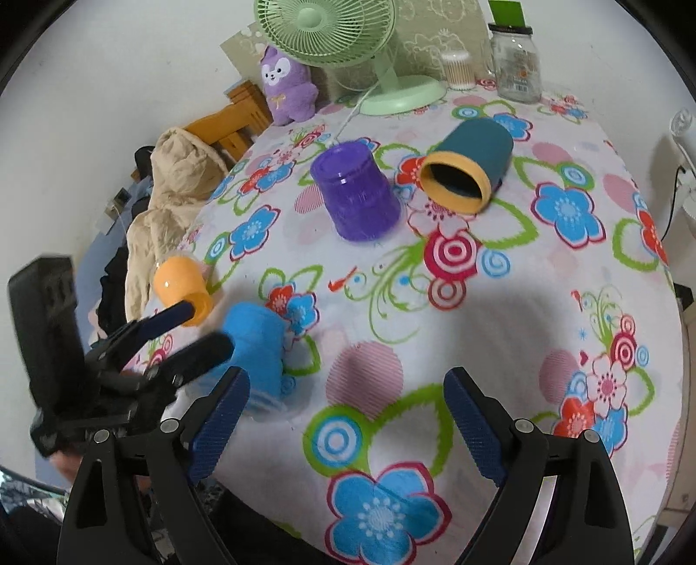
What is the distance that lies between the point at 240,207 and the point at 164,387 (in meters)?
0.357

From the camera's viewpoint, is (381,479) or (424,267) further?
(424,267)

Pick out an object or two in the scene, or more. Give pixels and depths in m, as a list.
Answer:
- blue cup [257, 352]: 0.183 m

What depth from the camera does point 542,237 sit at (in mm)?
179

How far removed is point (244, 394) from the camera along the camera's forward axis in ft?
0.347

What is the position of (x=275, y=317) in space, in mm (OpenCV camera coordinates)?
(-57, 16, 211)

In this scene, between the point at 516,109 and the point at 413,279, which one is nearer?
the point at 413,279

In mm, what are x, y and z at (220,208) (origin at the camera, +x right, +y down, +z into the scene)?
(-228, -161, 429)

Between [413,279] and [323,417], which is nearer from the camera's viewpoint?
[323,417]

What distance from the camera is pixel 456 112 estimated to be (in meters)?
0.311

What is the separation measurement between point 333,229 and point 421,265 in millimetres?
107

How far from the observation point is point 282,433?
0.191m

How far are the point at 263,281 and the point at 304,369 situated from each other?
0.383ft

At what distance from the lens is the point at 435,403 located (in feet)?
0.528

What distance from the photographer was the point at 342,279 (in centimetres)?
24.0

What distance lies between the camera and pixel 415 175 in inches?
10.66

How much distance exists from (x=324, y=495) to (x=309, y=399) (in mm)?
78

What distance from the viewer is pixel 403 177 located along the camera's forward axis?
0.276 m
